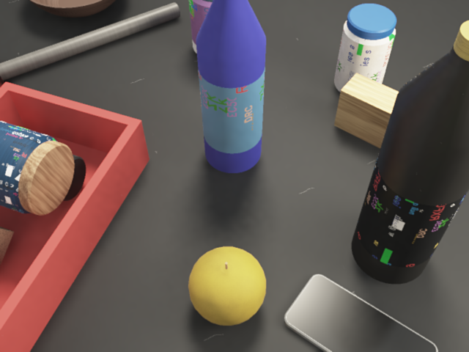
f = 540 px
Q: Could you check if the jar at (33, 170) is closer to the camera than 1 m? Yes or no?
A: Yes.
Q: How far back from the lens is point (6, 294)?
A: 0.603 m.
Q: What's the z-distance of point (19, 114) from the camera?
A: 0.737 m.
